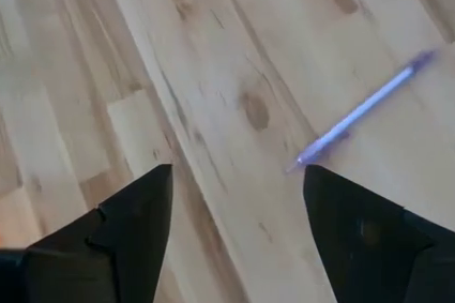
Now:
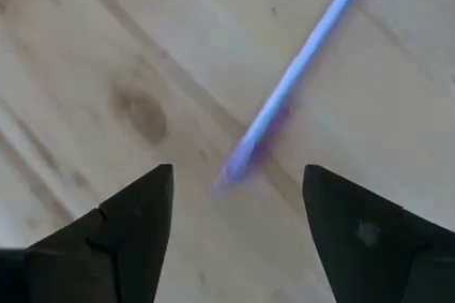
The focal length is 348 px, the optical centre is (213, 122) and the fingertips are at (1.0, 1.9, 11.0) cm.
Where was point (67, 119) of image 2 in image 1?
[204, 97]
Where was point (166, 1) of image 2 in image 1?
[290, 47]
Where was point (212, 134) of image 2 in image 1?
[295, 135]
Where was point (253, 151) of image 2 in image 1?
[317, 153]
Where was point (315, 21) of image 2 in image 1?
[379, 87]
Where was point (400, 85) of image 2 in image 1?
[423, 140]
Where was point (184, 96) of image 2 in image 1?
[284, 106]
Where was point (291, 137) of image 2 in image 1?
[345, 152]
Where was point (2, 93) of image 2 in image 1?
[165, 68]
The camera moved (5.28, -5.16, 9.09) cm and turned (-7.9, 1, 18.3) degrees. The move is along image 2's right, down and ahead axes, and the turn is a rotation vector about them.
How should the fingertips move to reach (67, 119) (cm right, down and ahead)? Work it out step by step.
Match in image 1: (204, 97)
Lens distortion: small
Corrected for the turn = (204, 97) rotated by (7.9, -1, -18.3) degrees = (183, 54)
Disparity in x = 183 - 67 = 116 px
Pixels from centre = 183 - 213 = -30 px
Depth = (focal length * move right - pixels from centre * move ahead) / disparity = (348 * 5.28 - (-30) * 9.09) / 116 = (1837.44 - (-272.7)) / 116 = 2110.14 / 116 = 18.2 cm
Right of the camera = (x - centre x) * depth / focal length = (67 - 213) * 18.2 / 348 = -7.6 cm
Down from the camera = (y - centre y) * depth / focal length = (119 - 122) * 18.2 / 348 = -0.2 cm
Offset = (right, down, depth) - fingertips = (-7.6, -0.2, 18.2) - (1.0, 1.9, 11.0) = (-8.6, -2.1, 7.2) cm
Between the fingers? no
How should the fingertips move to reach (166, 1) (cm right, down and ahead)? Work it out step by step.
Match in image 1: (290, 47)
Lens distortion: small
Corrected for the turn = (290, 47) rotated by (7.9, -1, -18.3) degrees = (251, -25)
Disparity in x = 251 - 166 = 85 px
Pixels from centre = 251 - 213 = 38 px
Depth = (focal length * move right - pixels from centre * move ahead) / disparity = (348 * 5.28 - 38 * 9.09) / 85 = (1837.44 - 345.42) / 85 = 1492.02 / 85 = 17.6 cm
Right of the camera = (x - centre x) * depth / focal length = (166 - 213) * 17.6 / 348 = -2.4 cm
Down from the camera = (y - centre y) * depth / focal length = (1 - 122) * 17.6 / 348 = -6.1 cm
Offset = (right, down, depth) - fingertips = (-2.4, -6.1, 17.6) - (1.0, 1.9, 11.0) = (-3.4, -8.0, 6.6) cm
Between the fingers? no
